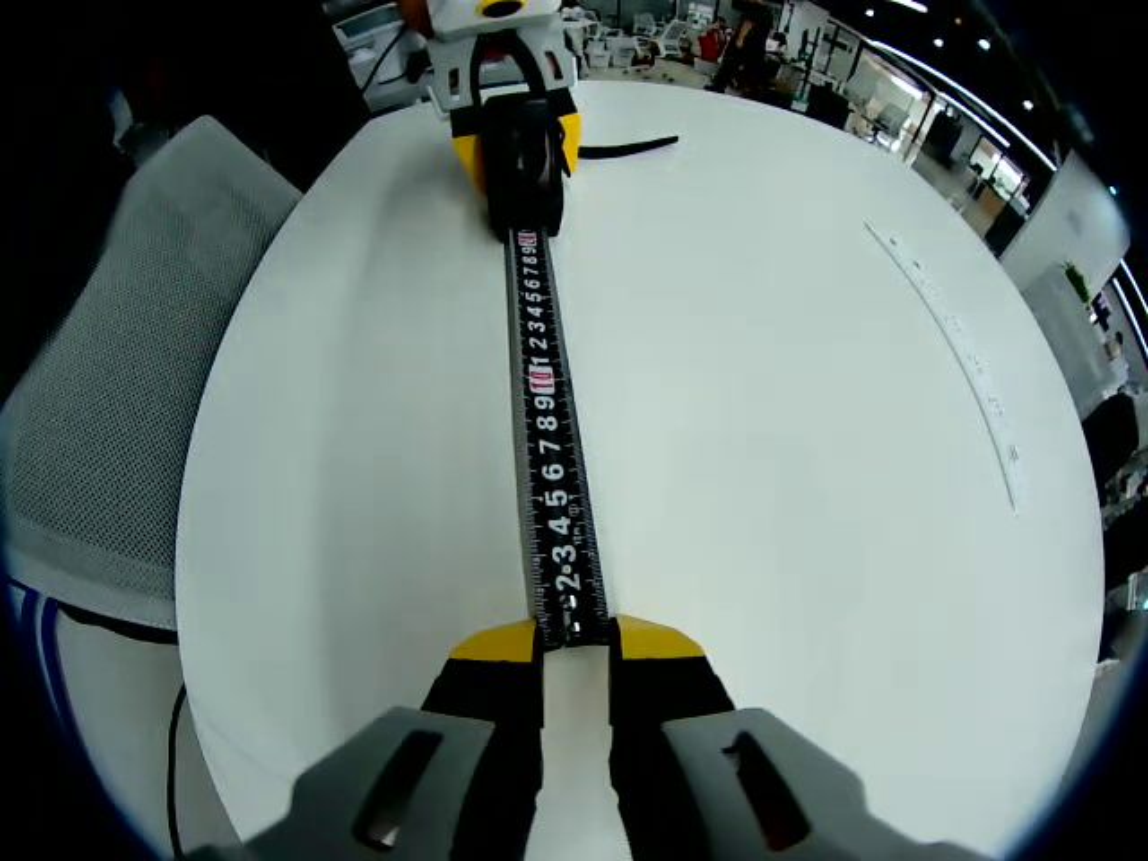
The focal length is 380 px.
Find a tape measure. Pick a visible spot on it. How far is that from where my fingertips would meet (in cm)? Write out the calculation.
Where the fingertips would meet: at (592, 615), depth ~ 12.5 cm
Tape measure: at (556, 512), depth ~ 12.6 cm
Ahead = object depth - fingertip depth = 12.6 - 12.5 = 0.1 cm
Right of the fingertips ~ -1.2 cm
Down from the fingertips ~ -3.9 cm
Total distance = sqrt(ahead**2 + right**2 + down**2) = sqrt(0.1**2 + (-1.2)**2 + (-3.9)**2) = 4.1 cm
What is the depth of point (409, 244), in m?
0.21
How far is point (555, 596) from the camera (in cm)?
11.3
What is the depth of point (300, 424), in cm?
15.4
